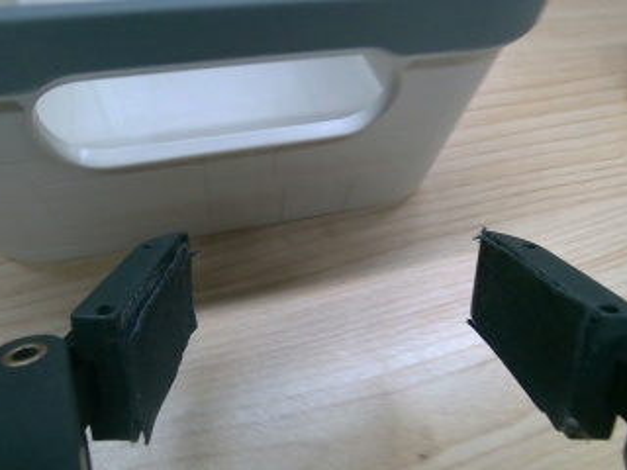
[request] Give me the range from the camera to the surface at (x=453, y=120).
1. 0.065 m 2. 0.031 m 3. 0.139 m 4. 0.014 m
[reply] 3
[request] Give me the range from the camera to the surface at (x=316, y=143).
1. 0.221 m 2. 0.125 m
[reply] 2
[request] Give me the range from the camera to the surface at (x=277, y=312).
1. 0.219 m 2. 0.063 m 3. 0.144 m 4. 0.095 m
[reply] 3
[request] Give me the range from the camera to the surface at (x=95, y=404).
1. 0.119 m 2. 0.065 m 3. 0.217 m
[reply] 2
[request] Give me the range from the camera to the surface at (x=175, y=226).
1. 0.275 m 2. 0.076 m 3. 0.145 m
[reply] 3
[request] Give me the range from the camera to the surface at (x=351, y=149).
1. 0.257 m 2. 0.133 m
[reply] 2
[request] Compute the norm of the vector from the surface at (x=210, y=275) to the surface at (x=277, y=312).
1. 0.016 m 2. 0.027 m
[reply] 2
